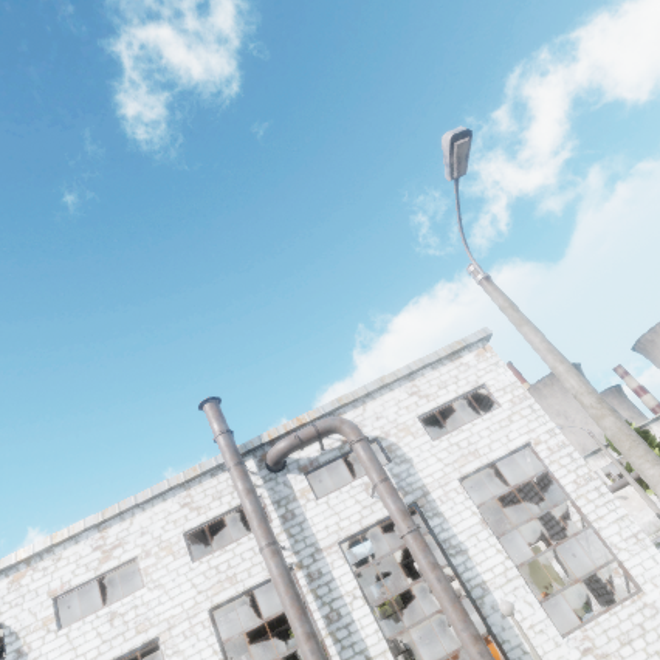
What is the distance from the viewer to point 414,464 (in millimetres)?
16874

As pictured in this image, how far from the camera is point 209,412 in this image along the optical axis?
55.7 ft

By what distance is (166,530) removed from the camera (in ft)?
52.4

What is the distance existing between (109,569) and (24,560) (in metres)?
2.97

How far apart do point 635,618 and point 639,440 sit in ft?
31.4

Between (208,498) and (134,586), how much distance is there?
11277mm

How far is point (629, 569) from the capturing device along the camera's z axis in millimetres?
14816

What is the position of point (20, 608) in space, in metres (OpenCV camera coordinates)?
(-9.93, 9.03, 14.80)

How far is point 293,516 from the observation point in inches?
632

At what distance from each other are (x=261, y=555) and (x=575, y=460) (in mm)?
10806

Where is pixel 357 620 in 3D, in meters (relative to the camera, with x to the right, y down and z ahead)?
(0.77, 8.76, 14.30)

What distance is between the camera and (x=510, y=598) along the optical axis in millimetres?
14483

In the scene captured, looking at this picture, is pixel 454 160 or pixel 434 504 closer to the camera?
pixel 454 160

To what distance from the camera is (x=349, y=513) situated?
52.6 feet

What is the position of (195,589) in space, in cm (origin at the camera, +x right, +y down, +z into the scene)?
(-425, 831, 1493)

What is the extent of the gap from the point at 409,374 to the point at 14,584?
15267 millimetres

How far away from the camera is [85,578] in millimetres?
15215

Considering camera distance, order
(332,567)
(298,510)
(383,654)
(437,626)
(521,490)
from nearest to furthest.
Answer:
1. (383,654)
2. (332,567)
3. (298,510)
4. (521,490)
5. (437,626)

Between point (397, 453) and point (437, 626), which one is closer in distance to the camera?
point (397, 453)

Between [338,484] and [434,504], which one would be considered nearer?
[434,504]

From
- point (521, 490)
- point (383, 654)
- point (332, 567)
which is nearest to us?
point (383, 654)

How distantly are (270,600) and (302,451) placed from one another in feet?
62.4

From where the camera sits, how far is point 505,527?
2454 cm
